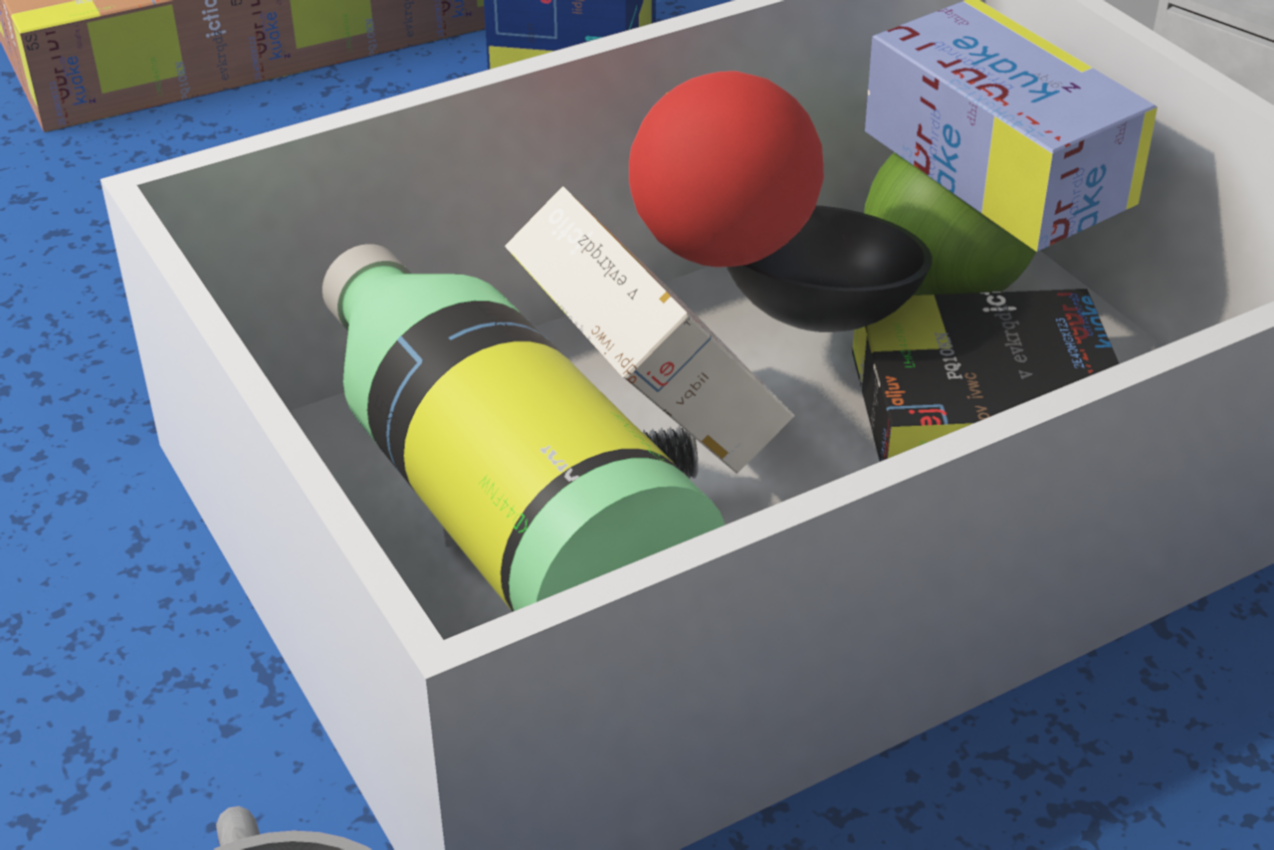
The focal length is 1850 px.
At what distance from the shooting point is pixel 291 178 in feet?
2.151

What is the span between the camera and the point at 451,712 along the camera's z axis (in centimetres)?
46.9

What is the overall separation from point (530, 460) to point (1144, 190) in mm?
323

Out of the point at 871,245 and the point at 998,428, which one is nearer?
the point at 998,428

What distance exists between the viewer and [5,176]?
84.9cm

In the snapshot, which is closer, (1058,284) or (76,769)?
(76,769)

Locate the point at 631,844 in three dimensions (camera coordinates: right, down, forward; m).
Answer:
(-0.002, 0.124, 0.548)

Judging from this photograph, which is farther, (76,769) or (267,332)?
(267,332)

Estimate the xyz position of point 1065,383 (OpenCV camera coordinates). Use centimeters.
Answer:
(15.8, -1.5, 68.3)

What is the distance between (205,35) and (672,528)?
0.475 m

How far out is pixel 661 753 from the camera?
52.9cm

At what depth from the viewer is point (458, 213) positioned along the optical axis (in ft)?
2.307

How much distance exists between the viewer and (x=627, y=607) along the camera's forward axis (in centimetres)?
48.2

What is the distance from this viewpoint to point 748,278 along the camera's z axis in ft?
2.228

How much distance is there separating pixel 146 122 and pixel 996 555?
0.507 metres

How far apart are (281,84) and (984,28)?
37.1 centimetres

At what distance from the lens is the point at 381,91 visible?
2.974ft
